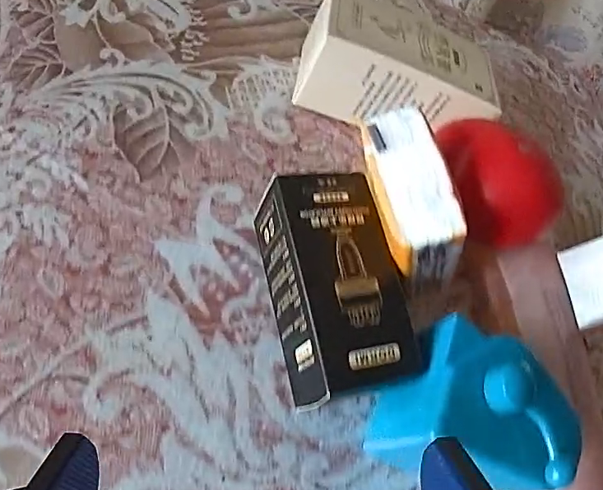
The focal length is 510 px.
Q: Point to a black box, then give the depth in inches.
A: column 336, row 284, 7 inches
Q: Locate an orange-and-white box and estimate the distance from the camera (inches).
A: column 415, row 198, 7 inches
